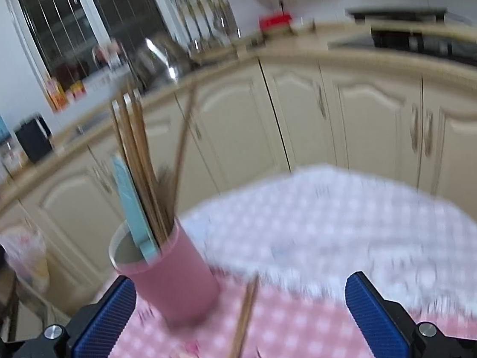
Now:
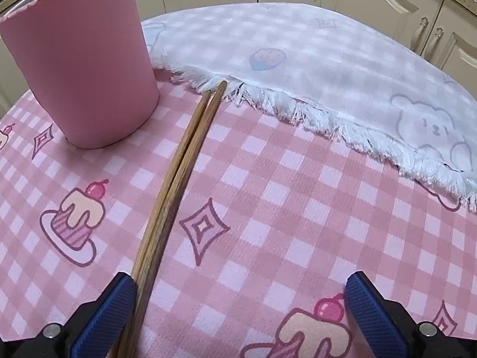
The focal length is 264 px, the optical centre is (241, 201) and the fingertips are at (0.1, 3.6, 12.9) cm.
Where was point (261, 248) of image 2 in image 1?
out of view
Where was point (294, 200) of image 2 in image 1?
[302, 343]
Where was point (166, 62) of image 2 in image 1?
[218, 263]
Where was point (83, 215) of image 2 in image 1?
out of view
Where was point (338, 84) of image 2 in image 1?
[330, 253]
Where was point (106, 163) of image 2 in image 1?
[195, 332]
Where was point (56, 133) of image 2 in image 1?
[156, 314]
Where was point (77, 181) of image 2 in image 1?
[177, 342]
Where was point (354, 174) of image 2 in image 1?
[338, 320]
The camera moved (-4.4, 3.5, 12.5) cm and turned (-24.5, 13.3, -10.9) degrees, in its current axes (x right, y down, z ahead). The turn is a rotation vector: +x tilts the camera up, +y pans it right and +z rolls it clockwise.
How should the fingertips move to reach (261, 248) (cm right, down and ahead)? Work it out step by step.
In image 1: out of view, so can't triangulate
Depth by eye: about 12.7 cm
Right of the camera = (x - centre x) * depth / focal length = (261 - 241) * 12.7 / 264 = 1.0 cm
Down from the camera = (y - centre y) * depth / focal length = (248 - 201) * 12.7 / 264 = 2.3 cm
Offset = (right, down, depth) - fingertips = (1.0, 2.3, 12.7) - (0.1, 3.6, 12.9) = (0.9, -1.3, -0.2) cm
Between the fingers? maybe
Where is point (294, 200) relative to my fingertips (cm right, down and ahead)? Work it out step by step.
In image 1: (302, 343)
Lens distortion: too large to triangulate
Depth by eye: about 13.7 cm
Right of the camera = (x - centre x) * depth / focal length = (294 - 241) * 13.7 / 264 = 2.8 cm
Down from the camera = (y - centre y) * depth / focal length = (200 - 201) * 13.7 / 264 = -0.1 cm
Offset = (right, down, depth) - fingertips = (2.8, -0.1, 13.7) - (0.1, 3.6, 12.9) = (2.7, -3.7, 0.8) cm
Between the fingers? no
